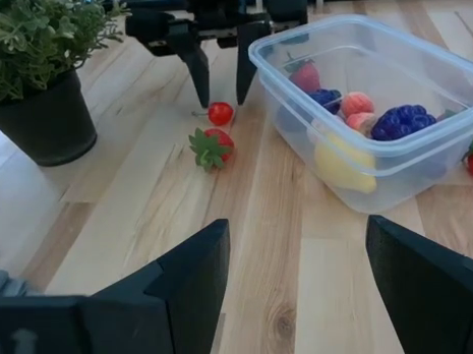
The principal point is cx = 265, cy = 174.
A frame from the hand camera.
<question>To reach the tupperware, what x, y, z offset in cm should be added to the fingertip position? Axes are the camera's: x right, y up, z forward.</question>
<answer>(8.9, 12.7, 19.7)</answer>
